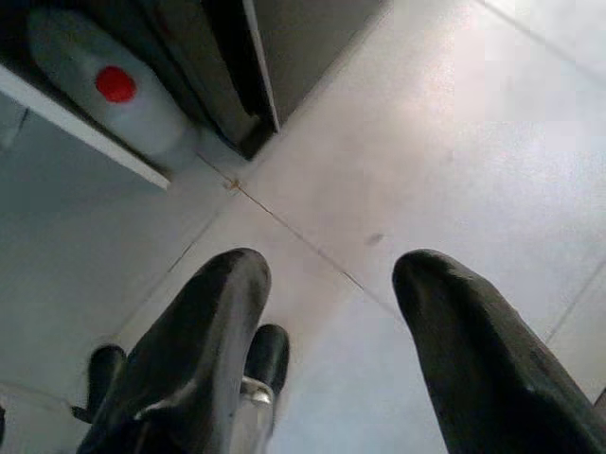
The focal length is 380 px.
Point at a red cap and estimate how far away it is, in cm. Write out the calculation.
Position in the image: (116, 85)
Opposite edges: (105, 96), (127, 74)
Size in the image = √((127 − 105)² + (96 − 74)²) = 31 px
Physical size ≈ 4.1 cm
Distance from the camera = focal length × physical size / size in the image = 380 × 4.1 / 31 = 50.3 cm
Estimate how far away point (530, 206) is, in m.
0.683
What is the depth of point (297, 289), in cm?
66.8
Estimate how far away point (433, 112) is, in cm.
70.4
